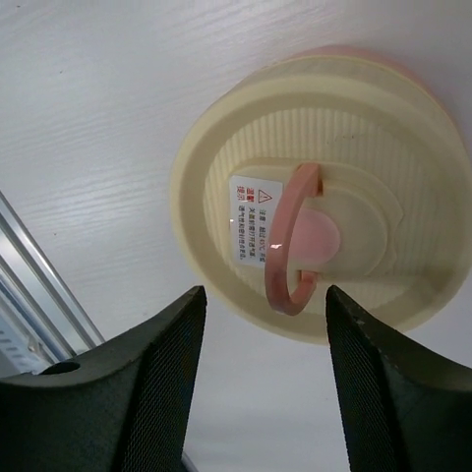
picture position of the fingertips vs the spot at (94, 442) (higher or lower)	Higher
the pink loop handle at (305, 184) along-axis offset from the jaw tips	1.8 centimeters
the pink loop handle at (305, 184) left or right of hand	Right
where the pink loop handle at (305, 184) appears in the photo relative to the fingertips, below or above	Above
